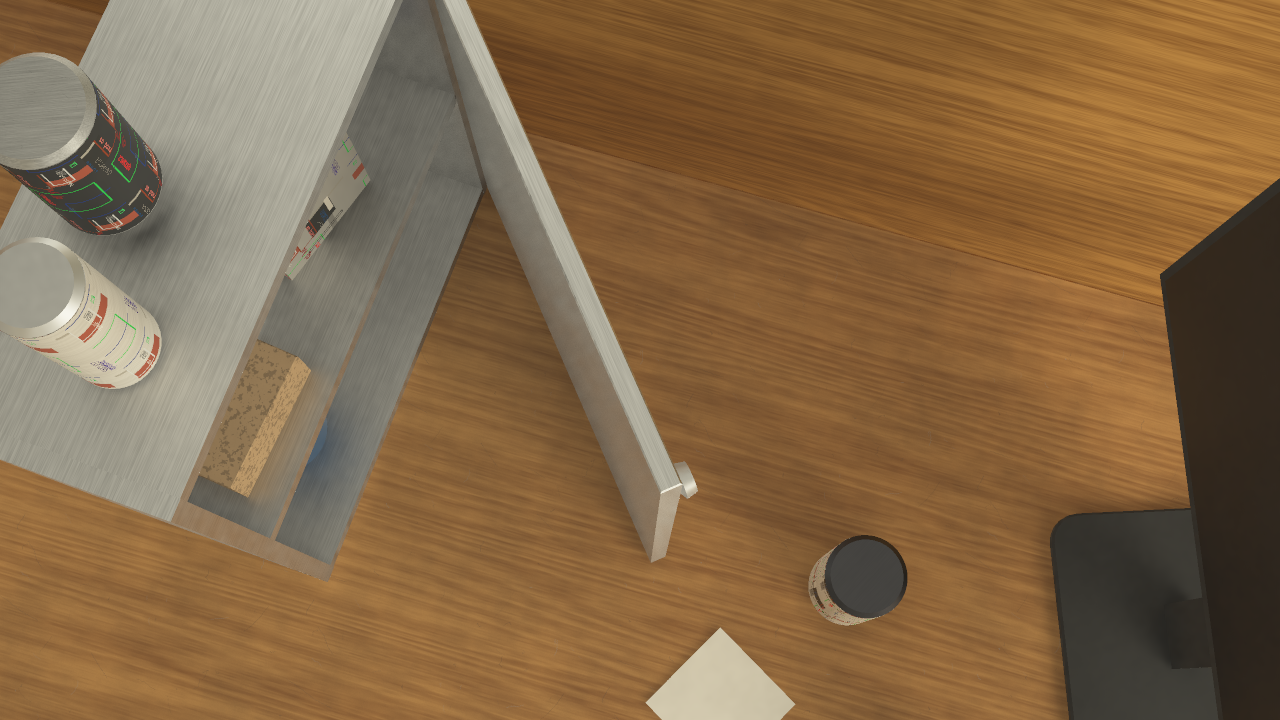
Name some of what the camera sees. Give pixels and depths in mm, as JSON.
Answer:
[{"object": "tile", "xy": [720, 687], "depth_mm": 1275}]

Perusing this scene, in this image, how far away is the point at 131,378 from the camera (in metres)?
0.857

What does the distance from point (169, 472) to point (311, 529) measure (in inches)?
17.29

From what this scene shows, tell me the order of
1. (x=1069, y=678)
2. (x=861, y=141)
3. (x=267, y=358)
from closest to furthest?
(x=267, y=358)
(x=1069, y=678)
(x=861, y=141)

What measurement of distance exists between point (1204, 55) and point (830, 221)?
355 mm

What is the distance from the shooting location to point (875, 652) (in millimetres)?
1285

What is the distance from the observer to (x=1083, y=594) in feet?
4.223

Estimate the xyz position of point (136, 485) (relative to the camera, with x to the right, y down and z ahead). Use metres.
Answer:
(-0.291, 0.073, 0.858)

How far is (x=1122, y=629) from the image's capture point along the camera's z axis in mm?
1281

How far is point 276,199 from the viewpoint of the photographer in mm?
898

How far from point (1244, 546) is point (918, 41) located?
49.6cm

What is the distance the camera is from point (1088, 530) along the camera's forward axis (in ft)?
4.263

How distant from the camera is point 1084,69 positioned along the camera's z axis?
4.076 feet

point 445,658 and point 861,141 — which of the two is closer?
point 445,658

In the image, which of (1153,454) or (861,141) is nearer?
(1153,454)

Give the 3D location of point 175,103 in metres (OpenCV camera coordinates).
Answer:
(-0.285, -0.158, 0.911)

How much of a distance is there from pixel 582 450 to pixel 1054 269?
2.236ft

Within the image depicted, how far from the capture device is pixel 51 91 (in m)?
0.782
